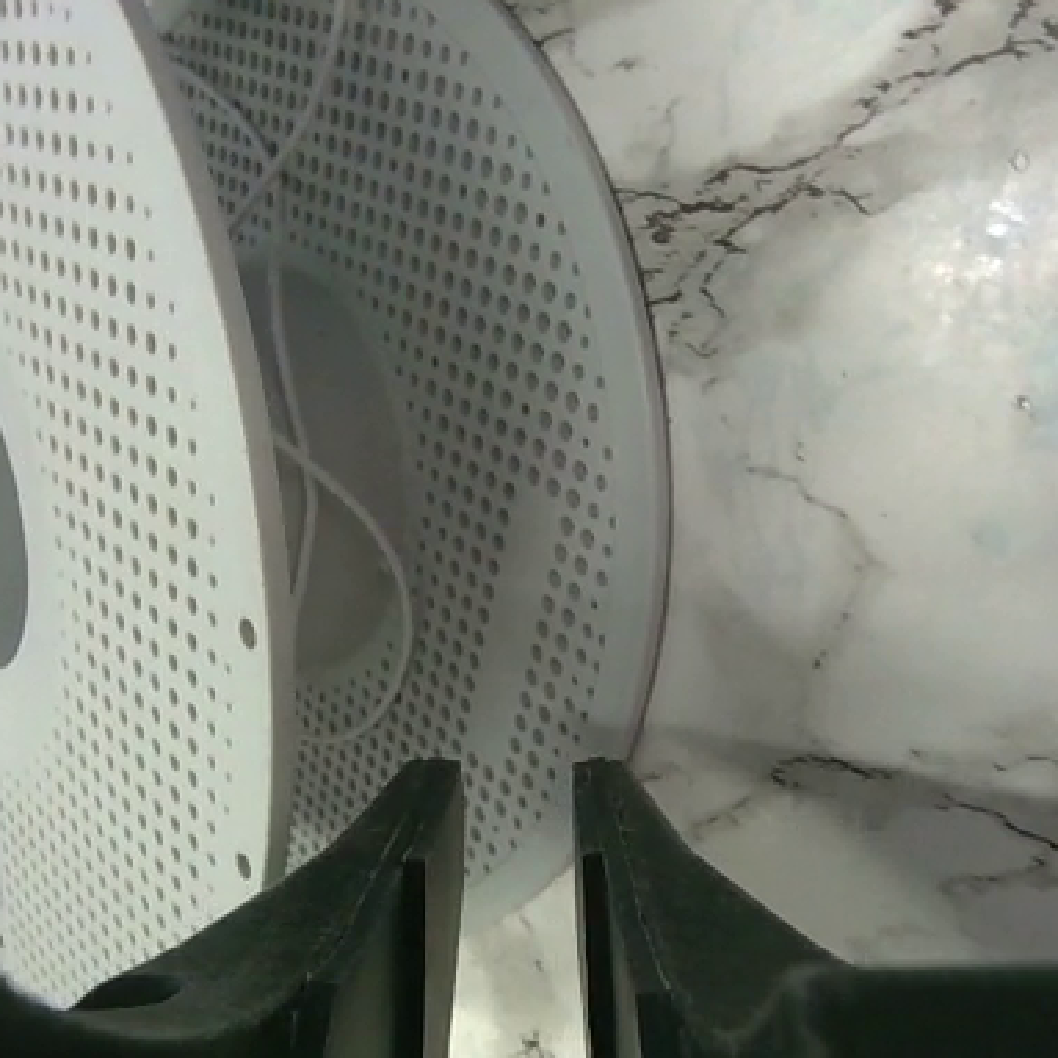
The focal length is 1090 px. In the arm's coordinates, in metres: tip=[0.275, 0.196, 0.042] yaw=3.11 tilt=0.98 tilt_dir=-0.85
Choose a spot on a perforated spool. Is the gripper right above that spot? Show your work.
Perforated spool: at (448, 203)
Going straight down, the gripper lands at: (657, 740)
Error right in the image ~ -0.036 m
Error up in the image ~ 0.083 m
Image right, in the arm's axes = (cos(yaw), sin(yaw)) = (cos(3.11), sin(3.11)) = (-1.000, 0.032)
Image up, in the arm's axes = (-sin(yaw), cos(yaw)) = (-0.032, -1.000)
Move = error right * image right + error up * image up = -0.036 * (-1.000, 0.032) + 0.083 * (-0.032, -1.000) = (0.033, -0.084) m
Goal = tip + move = (0.275, 0.196) + (0.033, -0.084) = (0.308, 0.112) m
Distance to move = sqrt(0.033**2 + (-0.084)**2) = 0.090 m
Lined up (within 0.02 m)? 0.090 >= 0.02, so no
